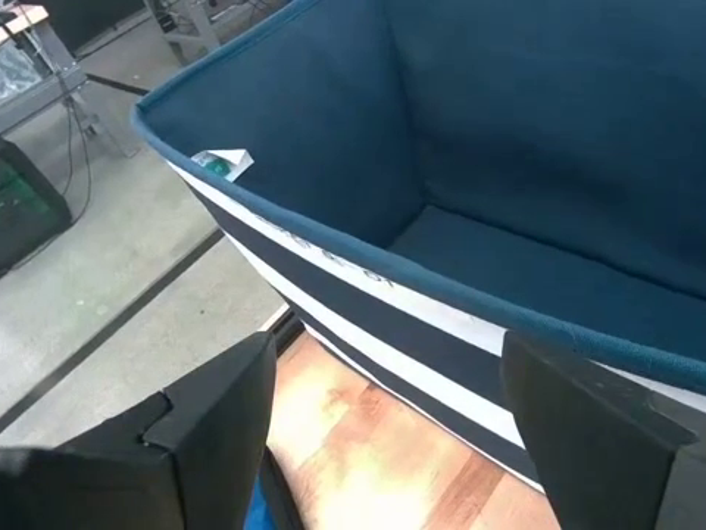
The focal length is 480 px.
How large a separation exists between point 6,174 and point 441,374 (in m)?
2.733

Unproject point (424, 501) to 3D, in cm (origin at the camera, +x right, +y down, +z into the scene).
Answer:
(5.2, 17.4, 34.7)

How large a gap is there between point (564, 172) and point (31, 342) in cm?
219.5

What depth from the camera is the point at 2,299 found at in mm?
2215

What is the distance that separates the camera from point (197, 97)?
1.088 ft

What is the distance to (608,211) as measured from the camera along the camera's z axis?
0.384m

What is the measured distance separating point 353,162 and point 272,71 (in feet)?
0.370

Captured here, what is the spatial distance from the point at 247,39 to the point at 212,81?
0.138 feet

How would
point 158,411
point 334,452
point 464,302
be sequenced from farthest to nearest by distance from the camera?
1. point 334,452
2. point 464,302
3. point 158,411

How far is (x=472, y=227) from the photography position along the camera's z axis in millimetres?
488

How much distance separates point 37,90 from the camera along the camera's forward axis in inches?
98.89

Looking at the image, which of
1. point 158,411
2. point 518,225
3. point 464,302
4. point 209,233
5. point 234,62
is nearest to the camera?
point 158,411

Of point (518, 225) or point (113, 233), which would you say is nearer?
point (518, 225)

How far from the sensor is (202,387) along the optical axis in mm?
75

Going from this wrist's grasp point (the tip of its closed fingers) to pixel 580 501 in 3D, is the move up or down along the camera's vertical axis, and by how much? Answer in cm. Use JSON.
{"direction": "down", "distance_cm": 1.8}

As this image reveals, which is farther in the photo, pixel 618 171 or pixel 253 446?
pixel 618 171

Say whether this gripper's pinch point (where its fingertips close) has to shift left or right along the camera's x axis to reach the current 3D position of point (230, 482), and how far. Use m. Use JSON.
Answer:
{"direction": "left", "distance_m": 0.030}

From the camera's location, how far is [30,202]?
7.846ft

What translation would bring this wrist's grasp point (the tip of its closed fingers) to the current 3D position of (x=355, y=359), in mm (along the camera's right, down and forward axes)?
(-8, 55, 268)

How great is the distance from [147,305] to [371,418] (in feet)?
5.564

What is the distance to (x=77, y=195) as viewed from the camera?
2.710 meters

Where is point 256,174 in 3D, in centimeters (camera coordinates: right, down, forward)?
(-7.6, -7.2, 37.8)

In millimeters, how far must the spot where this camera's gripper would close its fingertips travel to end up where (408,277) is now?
46

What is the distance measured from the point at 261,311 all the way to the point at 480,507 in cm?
141.6

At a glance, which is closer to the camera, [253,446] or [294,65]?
[253,446]

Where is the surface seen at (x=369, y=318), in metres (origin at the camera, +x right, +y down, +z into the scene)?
(0.008, 0.026, 0.232)

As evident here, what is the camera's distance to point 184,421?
2.52 inches
